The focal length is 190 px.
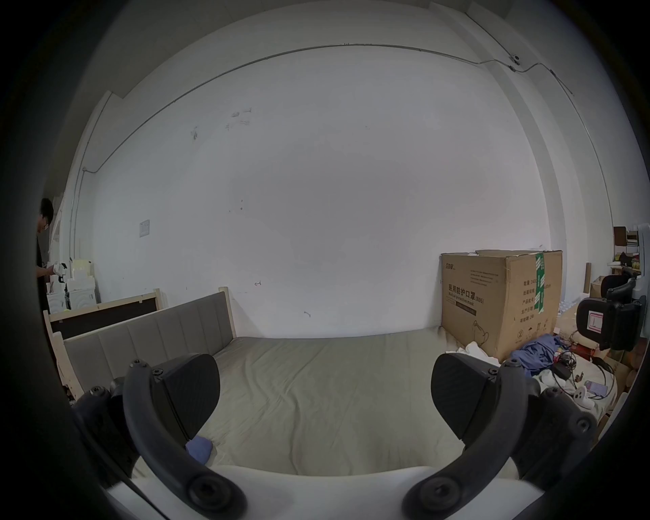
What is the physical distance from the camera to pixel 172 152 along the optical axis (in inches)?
52.88

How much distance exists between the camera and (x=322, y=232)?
3.994 feet

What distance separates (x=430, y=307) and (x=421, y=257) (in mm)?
350

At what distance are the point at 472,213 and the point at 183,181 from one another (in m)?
2.373

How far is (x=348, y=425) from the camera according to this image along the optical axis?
0.467m

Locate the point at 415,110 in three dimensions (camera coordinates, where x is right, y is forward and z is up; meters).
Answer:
(0.706, 1.094, 1.178)

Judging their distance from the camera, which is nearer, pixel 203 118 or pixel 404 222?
pixel 404 222

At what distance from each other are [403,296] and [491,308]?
1.961 ft

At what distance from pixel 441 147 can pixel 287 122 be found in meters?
1.172

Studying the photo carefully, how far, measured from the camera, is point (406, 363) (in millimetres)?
782

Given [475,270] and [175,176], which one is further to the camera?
[175,176]

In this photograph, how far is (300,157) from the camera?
3.972 ft

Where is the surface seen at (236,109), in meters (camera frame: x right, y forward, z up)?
(-0.804, 1.253, 1.366)

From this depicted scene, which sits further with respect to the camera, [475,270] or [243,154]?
[243,154]

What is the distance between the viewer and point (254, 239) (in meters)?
1.269

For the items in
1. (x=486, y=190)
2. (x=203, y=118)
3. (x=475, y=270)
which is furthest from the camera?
(x=203, y=118)

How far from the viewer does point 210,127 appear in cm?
128.5

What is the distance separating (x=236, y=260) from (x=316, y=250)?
585mm

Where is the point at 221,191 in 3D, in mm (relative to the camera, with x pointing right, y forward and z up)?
(-798, 1285, 535)

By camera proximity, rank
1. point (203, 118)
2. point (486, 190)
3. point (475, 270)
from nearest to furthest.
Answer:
point (475, 270) → point (486, 190) → point (203, 118)

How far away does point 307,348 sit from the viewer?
3.549ft

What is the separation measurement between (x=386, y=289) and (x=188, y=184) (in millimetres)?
1809

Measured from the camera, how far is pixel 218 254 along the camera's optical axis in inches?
51.38
